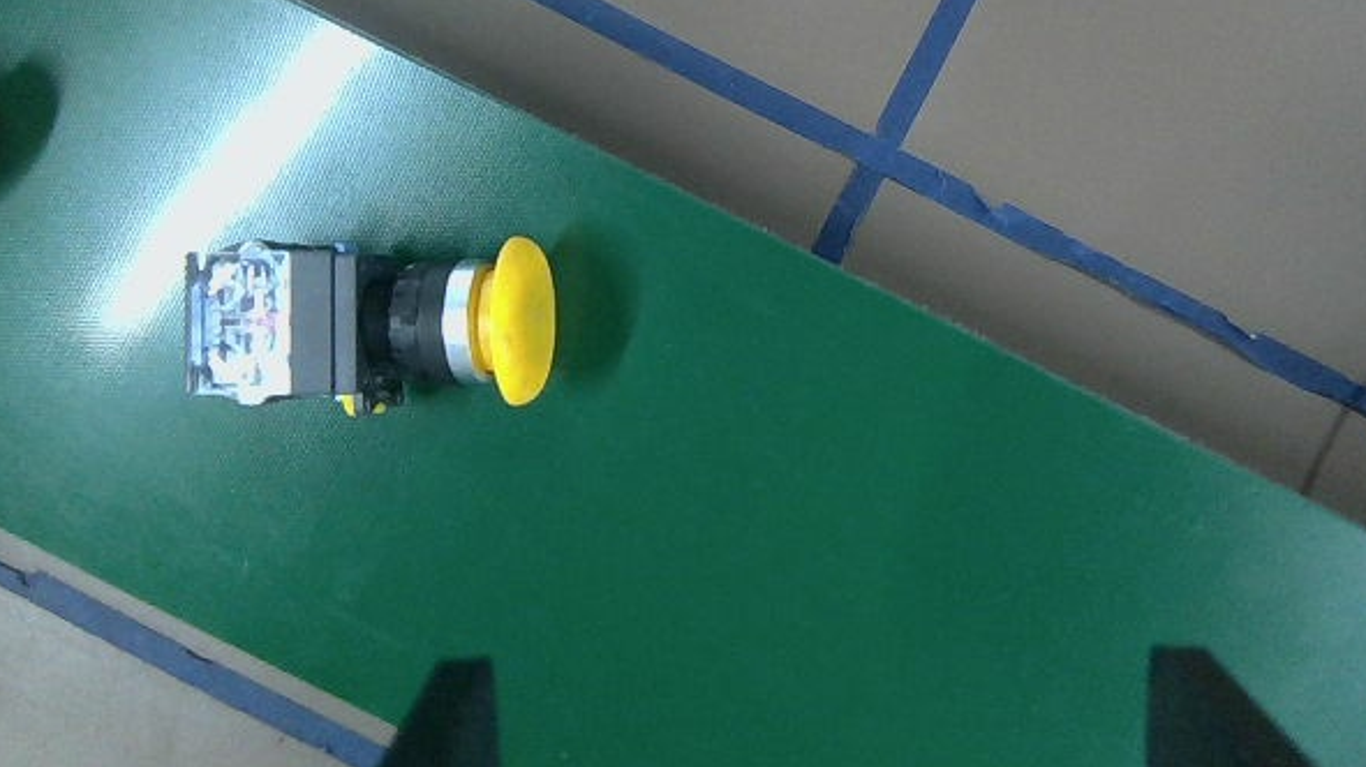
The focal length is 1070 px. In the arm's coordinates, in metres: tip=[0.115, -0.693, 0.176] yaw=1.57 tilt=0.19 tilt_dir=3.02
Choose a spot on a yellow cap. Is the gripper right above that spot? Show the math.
Yellow cap: at (511, 301)
Where the gripper would land: (776, 554)
Error right in the image: about -0.059 m
Error up in the image: about 0.062 m
Image right, in the arm's axes = (cos(yaw), sin(yaw)) = (cos(1.57), sin(1.57)) = (0.001, 1.000)
Image up, in the arm's axes = (-sin(yaw), cos(yaw)) = (-1.000, 0.001)
Move = error right * image right + error up * image up = -0.059 * (0.001, 1.000) + 0.062 * (-1.000, 0.001) = (-0.062, -0.059) m
New position = tip + move = (0.115, -0.693) + (-0.062, -0.059) = (0.053, -0.752) m
Length of the move = sqrt((-0.062)^2 + (-0.059)^2) = 0.086 m
Lined up (within 0.02 m)? 0.086 >= 0.02, so no
